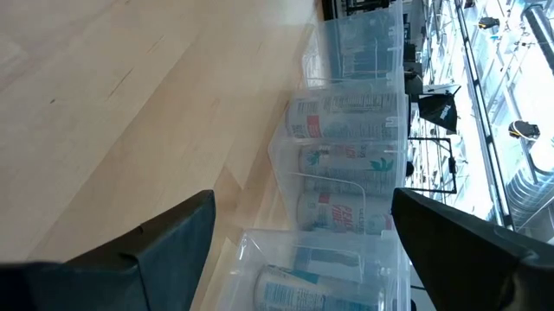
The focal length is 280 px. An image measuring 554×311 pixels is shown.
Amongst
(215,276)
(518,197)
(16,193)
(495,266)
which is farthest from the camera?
(518,197)

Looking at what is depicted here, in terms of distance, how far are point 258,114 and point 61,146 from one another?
0.199m

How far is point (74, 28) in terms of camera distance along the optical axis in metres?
0.120

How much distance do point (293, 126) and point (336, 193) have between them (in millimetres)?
104

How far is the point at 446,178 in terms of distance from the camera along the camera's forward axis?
135.15 inches

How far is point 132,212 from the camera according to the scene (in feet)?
0.495

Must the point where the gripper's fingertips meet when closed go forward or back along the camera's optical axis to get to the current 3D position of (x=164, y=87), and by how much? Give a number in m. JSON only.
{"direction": "forward", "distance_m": 0.061}

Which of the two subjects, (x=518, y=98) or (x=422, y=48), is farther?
(x=422, y=48)

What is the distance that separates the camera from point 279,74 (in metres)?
0.353

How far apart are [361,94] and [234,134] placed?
0.180 meters

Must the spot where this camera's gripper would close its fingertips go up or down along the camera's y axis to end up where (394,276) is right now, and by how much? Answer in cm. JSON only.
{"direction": "down", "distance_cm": 6.8}

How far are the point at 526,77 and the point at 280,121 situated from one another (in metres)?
4.208

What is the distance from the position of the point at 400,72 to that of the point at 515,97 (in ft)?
13.753

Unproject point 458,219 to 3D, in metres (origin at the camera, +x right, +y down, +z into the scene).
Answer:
(0.052, 0.018, 0.078)

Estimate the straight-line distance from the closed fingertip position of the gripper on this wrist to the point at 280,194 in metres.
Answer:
0.264

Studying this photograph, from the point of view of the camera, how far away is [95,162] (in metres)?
0.131

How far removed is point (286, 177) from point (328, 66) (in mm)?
258

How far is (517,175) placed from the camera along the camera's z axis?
315.1 cm

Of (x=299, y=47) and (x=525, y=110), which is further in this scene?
(x=525, y=110)

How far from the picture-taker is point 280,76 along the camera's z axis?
356mm

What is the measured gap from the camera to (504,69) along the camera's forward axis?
3.507 metres

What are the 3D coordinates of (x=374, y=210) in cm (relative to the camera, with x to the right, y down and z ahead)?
(11.9, 6.4, 33.1)

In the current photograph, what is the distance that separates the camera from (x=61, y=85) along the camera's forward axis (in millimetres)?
116

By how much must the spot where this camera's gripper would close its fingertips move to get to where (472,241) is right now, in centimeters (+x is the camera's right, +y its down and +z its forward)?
(3.9, 0.3, -4.0)

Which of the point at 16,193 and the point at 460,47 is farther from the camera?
the point at 460,47

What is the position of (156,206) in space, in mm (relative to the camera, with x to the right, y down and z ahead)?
(-70, 30, 167)

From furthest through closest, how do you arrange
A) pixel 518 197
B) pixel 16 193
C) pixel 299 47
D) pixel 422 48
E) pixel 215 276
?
pixel 422 48
pixel 518 197
pixel 299 47
pixel 215 276
pixel 16 193
